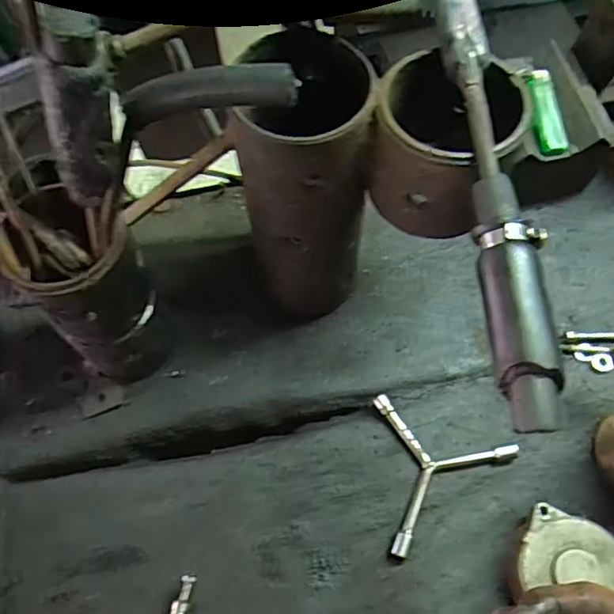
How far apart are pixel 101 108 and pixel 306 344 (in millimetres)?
303

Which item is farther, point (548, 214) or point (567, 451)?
point (548, 214)

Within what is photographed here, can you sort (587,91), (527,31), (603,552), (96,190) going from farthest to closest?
(527,31), (587,91), (603,552), (96,190)

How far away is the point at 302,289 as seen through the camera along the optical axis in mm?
467

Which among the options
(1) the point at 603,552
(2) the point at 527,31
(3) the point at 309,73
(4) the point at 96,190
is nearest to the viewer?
(4) the point at 96,190

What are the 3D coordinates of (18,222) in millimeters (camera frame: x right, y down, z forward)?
(-180, -52, 358)

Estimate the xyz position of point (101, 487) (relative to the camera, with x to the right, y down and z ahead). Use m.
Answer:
(-0.167, 0.146, 0.467)

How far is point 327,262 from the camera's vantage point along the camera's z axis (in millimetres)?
441

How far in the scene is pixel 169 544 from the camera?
453mm

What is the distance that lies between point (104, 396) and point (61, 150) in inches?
10.78

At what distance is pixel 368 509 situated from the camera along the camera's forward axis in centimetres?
46.6

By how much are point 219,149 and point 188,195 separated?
21.9 centimetres

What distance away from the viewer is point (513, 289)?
26.7 cm

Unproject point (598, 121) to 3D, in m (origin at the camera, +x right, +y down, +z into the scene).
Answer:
(0.254, -0.161, 0.501)

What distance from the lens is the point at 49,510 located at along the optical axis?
460 millimetres

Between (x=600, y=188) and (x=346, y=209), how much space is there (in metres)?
0.33

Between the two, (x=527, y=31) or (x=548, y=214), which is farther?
(x=527, y=31)

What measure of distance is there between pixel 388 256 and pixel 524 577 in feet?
0.95

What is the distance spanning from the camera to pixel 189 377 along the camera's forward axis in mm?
510

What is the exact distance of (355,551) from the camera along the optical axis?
45.5 centimetres

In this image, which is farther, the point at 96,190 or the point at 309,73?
the point at 309,73

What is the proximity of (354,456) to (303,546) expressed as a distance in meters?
0.08

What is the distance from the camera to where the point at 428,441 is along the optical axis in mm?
479
